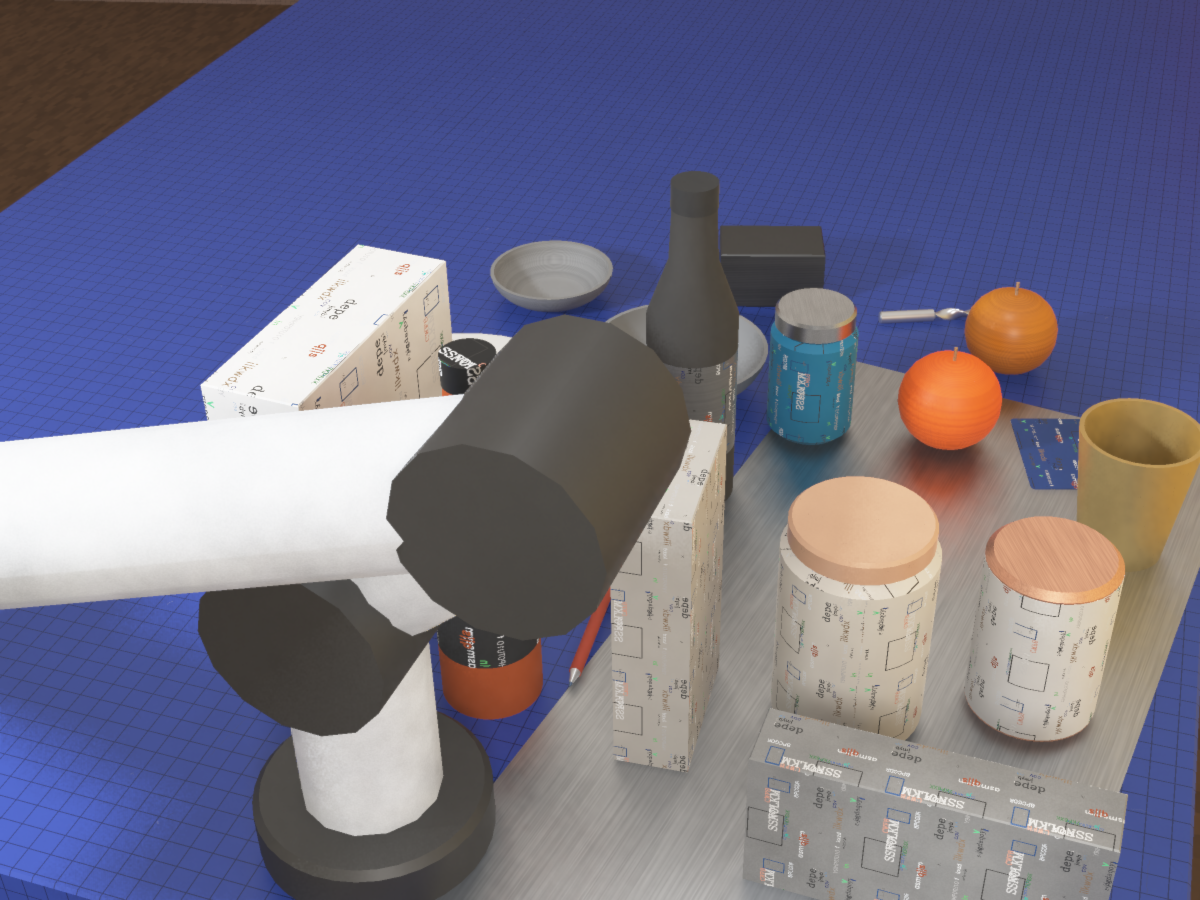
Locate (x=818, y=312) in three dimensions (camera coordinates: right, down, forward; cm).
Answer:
(15.1, -9.5, 109.8)

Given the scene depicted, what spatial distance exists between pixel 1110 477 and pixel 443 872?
1.548 feet

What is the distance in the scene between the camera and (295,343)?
0.878 meters

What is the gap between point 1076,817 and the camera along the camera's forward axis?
73.8 centimetres

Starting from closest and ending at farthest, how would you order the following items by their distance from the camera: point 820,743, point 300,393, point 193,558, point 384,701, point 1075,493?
point 193,558
point 384,701
point 820,743
point 300,393
point 1075,493

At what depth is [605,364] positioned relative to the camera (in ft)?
2.174

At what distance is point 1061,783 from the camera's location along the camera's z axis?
75.5 centimetres

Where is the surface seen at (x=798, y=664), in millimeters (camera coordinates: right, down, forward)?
(108, 117, 866)

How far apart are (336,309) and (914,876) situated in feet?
1.442

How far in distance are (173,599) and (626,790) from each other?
13.12 inches

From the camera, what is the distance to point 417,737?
2.591 ft

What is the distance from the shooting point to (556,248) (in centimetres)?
135.3

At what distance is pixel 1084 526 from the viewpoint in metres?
0.882

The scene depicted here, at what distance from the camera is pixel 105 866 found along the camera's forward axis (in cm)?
84.0

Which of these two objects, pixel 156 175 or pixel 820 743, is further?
pixel 156 175

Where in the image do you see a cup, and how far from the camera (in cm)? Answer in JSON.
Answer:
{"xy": [1131, 488], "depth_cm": 97.3}

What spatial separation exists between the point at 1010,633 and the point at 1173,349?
476mm

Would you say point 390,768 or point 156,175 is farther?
point 156,175

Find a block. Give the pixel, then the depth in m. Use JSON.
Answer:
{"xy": [771, 261], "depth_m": 1.281}
